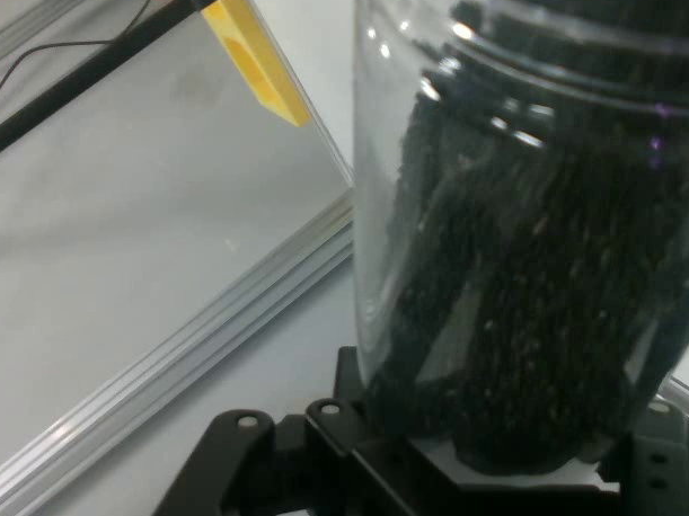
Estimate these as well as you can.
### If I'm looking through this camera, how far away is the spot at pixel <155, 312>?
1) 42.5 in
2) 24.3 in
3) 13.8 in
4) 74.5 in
1)

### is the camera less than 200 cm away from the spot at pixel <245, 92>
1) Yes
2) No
1)

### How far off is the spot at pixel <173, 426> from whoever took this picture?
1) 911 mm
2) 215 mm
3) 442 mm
1)

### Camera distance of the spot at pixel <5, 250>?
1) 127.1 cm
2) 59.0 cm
1)

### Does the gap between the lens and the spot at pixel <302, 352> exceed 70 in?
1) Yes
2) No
2)

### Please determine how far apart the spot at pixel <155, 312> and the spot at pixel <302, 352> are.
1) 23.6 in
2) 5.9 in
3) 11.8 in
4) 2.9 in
3)

